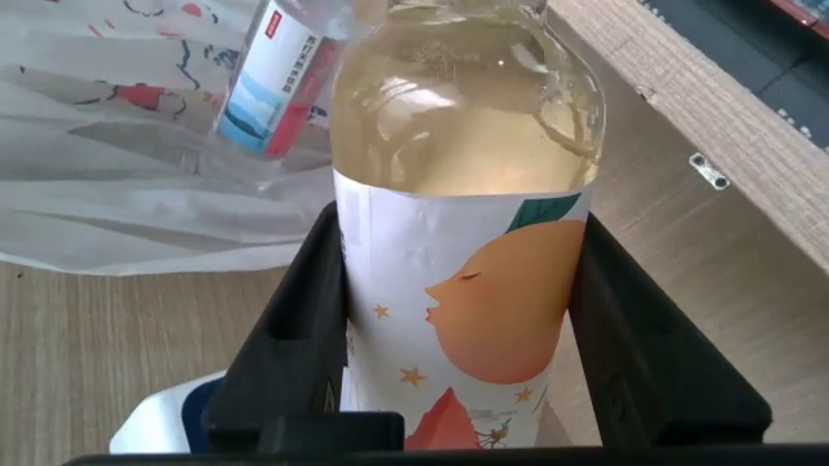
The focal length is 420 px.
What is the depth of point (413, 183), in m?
0.081
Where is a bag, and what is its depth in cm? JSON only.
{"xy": [117, 66], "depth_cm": 28.2}
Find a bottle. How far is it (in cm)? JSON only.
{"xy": [468, 108], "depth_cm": 7.7}
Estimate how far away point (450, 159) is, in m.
0.079
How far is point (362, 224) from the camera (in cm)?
8.8
